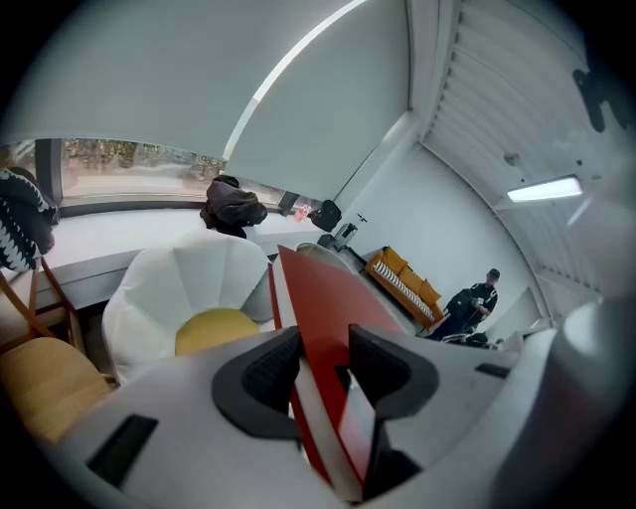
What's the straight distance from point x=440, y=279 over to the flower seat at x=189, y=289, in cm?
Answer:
It comes to 372.8 centimeters.
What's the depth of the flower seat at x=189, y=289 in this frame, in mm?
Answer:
Its depth is about 517 millimeters.
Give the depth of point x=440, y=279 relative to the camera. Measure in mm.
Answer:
I'd say 2615 millimeters.
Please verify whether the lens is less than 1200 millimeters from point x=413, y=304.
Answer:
no
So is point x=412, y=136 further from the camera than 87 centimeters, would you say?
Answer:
yes
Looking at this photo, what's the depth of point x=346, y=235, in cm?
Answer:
I'd say 273.8 centimeters.
